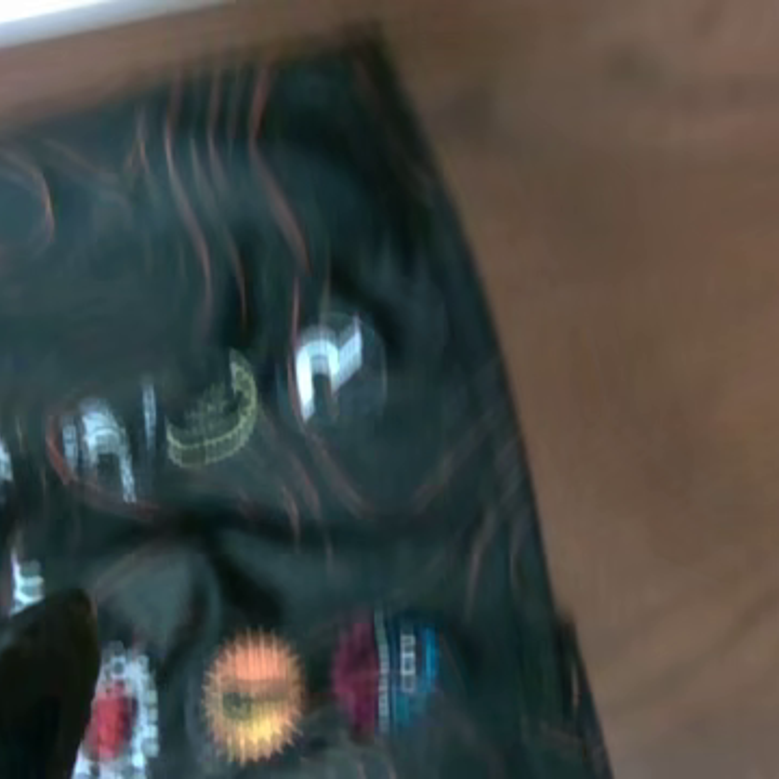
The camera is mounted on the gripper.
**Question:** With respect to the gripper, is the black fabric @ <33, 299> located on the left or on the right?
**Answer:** Left.

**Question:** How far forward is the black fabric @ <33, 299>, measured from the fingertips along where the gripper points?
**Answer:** Approximately 200 mm.

